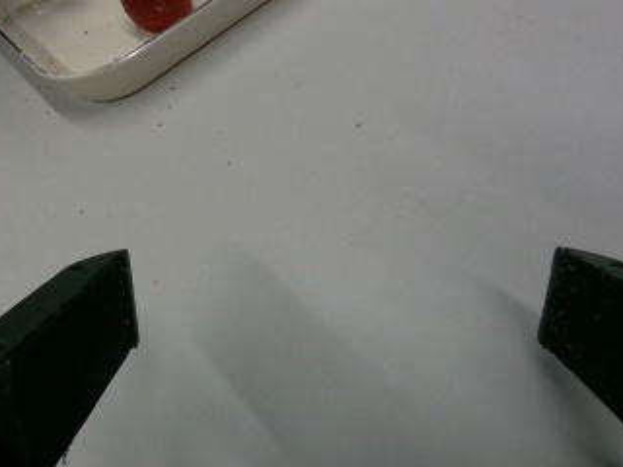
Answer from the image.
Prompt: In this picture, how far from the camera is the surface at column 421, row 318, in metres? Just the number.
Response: 0.109

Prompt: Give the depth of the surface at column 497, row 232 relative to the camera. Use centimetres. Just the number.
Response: 11.9

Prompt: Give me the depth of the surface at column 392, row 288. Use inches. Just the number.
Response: 4.5

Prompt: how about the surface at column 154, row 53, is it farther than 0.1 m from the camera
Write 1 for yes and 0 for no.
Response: 1

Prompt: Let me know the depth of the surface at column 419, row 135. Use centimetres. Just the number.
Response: 14.1

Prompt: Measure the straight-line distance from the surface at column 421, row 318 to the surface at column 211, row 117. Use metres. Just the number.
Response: 0.107

